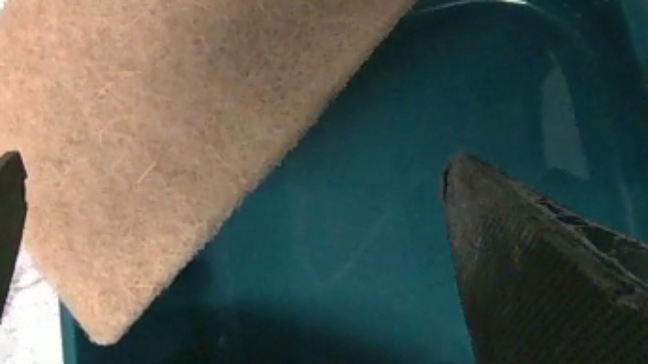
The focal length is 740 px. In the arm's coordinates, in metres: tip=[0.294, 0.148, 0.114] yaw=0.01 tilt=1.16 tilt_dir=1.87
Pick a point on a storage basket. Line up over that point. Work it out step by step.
Storage basket: at (581, 104)
Spot straight below the gripper: (398, 198)
Error right in the picture ≈ 0.055 m
Error up in the picture ≈ 0.024 m
Picture right, in the arm's axes = (cos(yaw), sin(yaw)) = (cos(0.01), sin(0.01)) = (1.000, 0.010)
Picture up, in the arm's axes = (-sin(yaw), cos(yaw)) = (-0.010, 1.000)
Move = error right × picture right + error up × picture up = 0.055 × (1.000, 0.010) + 0.024 × (-0.010, 1.000) = (0.055, 0.025) m
Target = tip + move = (0.294, 0.148) + (0.055, 0.025) = (0.349, 0.173) m
Distance to move = √(0.055² + 0.025²) = 0.060 m
Lined up already (within 0.02 m)? 0.060 ≥ 0.02, so no
